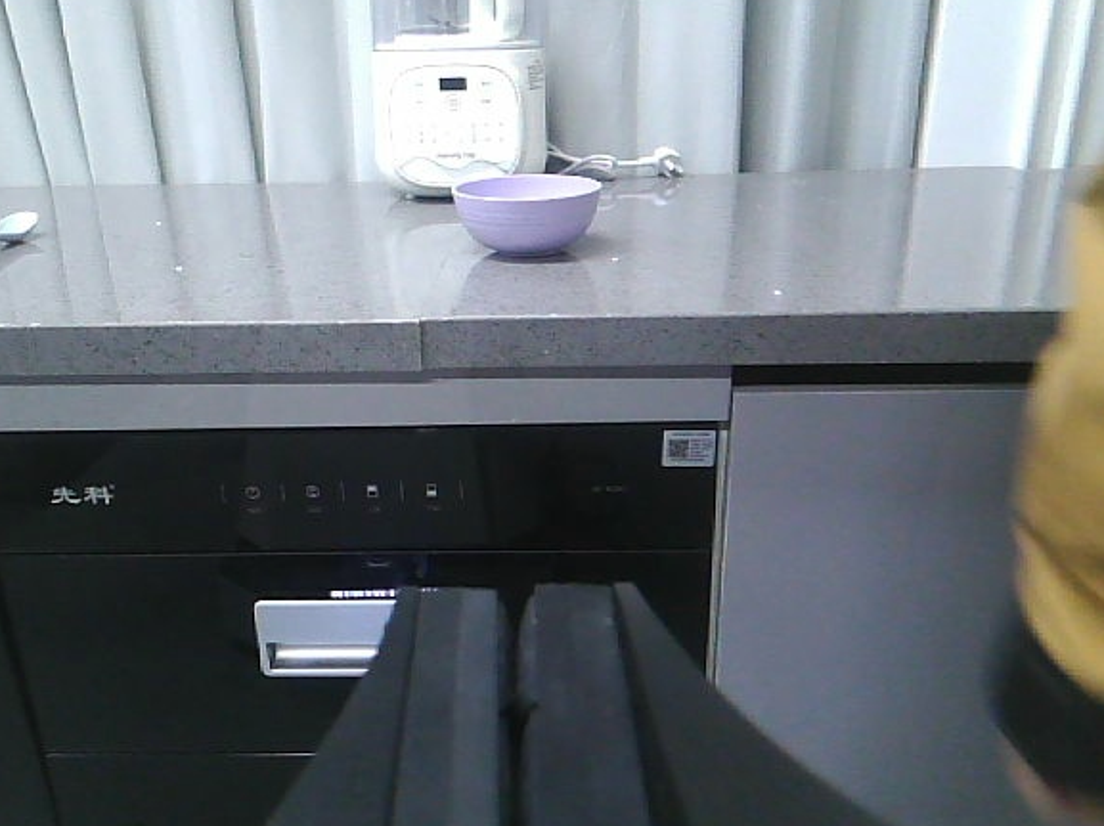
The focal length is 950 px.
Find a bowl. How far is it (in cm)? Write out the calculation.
Location: (525, 215)
Opposite edges: (460, 215), (594, 215)
Size in pixels = 594 - 460 = 134 px
Physical size ≈ 11.7 cm
Depth = focal length · physical size / size in pixels = 950 · 11.7 / 134 = 82.9 cm
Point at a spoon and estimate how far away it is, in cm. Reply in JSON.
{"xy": [14, 224], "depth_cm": 95.7}
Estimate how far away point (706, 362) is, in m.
0.686
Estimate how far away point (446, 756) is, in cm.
8.2
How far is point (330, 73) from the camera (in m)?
1.250
